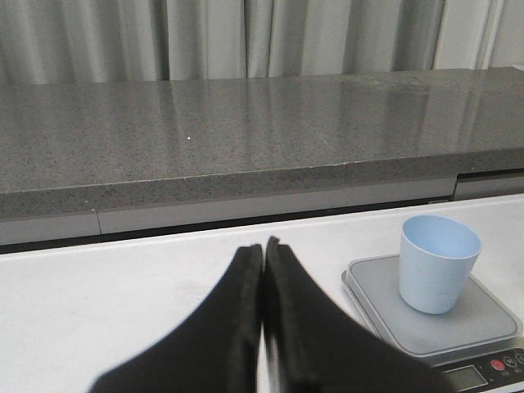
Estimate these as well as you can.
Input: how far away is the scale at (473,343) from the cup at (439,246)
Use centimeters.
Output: 9.7 centimeters
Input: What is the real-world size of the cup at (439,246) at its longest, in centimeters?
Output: 9.8 centimeters
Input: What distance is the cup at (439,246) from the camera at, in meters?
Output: 0.429 meters
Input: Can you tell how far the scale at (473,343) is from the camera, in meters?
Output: 0.387 meters
